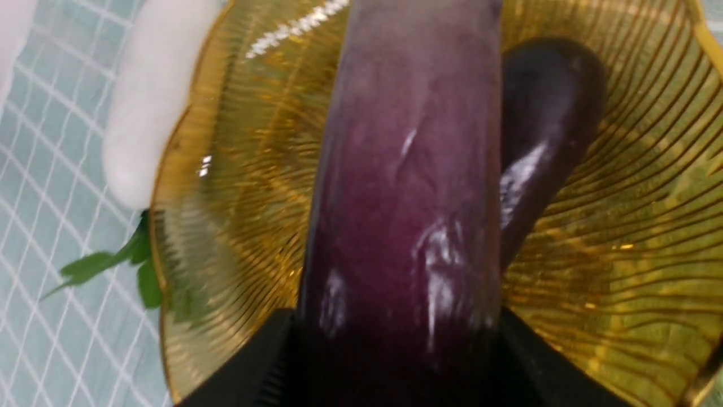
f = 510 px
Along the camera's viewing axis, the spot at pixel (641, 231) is 158 millimeters out.
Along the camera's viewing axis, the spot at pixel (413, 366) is 87 millimeters out.
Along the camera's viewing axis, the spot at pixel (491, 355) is 101 millimeters out.
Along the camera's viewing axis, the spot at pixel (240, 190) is 277 millimeters out.
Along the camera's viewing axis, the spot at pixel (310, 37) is 257 millimeters out.
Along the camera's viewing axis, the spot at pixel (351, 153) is 93 millimeters out.
